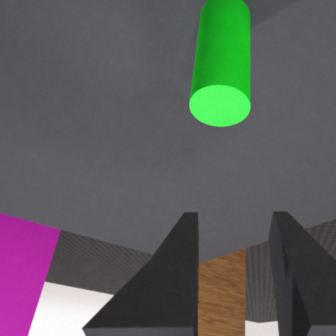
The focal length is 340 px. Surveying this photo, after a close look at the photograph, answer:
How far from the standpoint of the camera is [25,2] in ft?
0.904

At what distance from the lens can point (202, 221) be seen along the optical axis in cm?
59.5

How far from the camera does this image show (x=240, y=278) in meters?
1.661

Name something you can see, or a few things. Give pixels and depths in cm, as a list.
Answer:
- cylinder [222, 63]: 20.5 cm

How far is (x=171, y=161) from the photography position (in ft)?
1.451

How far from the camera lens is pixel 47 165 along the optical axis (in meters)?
0.488

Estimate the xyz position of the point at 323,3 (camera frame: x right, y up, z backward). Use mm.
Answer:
(111, 118, -235)

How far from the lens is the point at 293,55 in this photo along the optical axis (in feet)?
0.906

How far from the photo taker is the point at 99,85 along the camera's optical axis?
34.2 centimetres

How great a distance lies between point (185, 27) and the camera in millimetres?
271

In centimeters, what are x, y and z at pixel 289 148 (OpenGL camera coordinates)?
(14.1, 2.3, -38.4)
